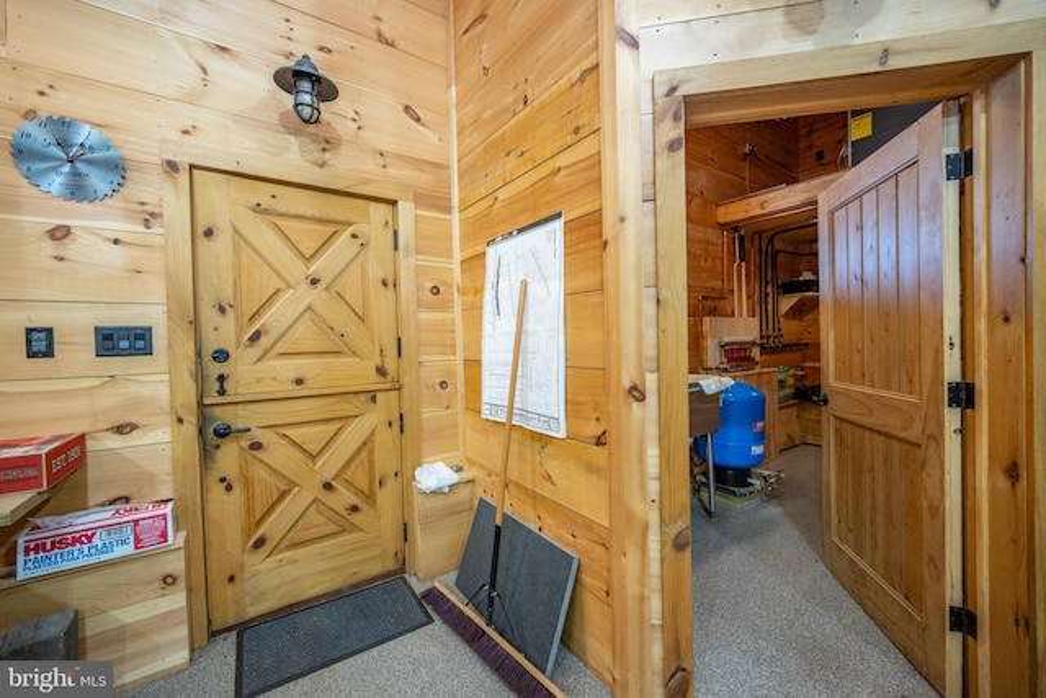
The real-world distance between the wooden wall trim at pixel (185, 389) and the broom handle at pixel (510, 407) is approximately 4.4 feet.
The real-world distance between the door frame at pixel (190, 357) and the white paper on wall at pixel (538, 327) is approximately 4.7 feet.
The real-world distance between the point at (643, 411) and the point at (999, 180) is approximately 4.4 feet.
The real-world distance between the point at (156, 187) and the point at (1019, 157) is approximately 10.0 feet.
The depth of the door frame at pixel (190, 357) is 6.4 feet.
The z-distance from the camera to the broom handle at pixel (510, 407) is 6.7 feet.
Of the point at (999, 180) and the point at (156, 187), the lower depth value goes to the point at (999, 180).
